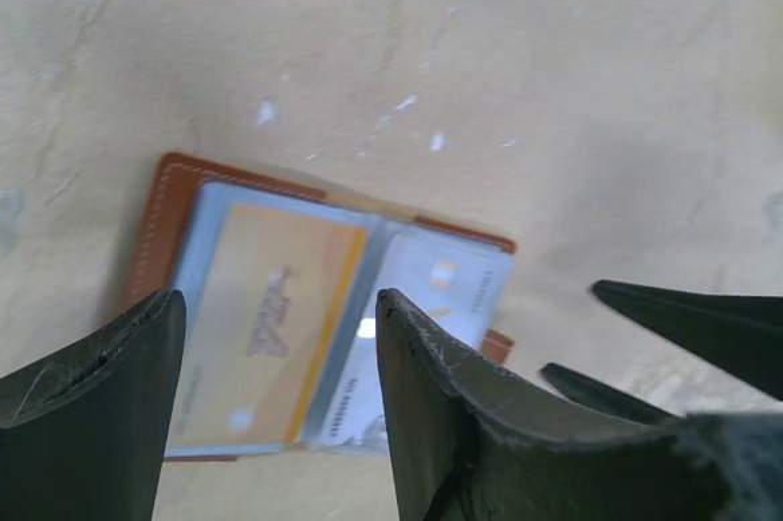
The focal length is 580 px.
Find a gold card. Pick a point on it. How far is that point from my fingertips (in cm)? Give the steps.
Where the fingertips would meet: pixel (278, 302), depth ≈ 14.8 cm
Gold card: pixel (286, 253), depth ≈ 19.1 cm
Forward = object depth − fingertip depth = 19.1 − 14.8 = 4.3 cm
Right of the fingertips ≈ 0.0 cm
Down from the fingertips ≈ -0.9 cm
Total distance = √(forward² + right² + down²) = √(4.3² + 0.0² + (-0.9)²) = 4.4 cm
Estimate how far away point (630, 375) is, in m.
0.328
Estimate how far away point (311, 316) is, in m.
0.202
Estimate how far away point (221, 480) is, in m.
0.218
